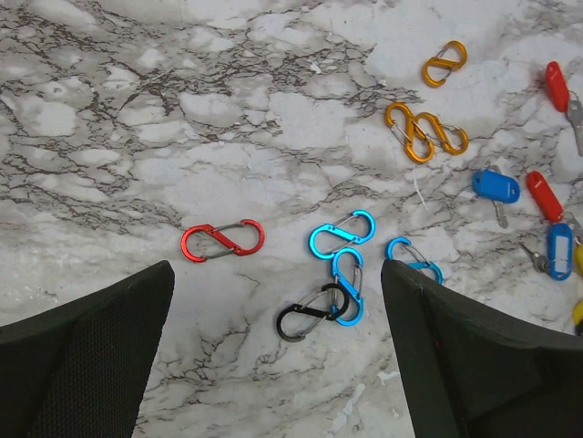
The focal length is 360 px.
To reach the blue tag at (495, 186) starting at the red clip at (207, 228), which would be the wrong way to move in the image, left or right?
Left.
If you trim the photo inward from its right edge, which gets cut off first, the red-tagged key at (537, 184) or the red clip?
The red-tagged key.
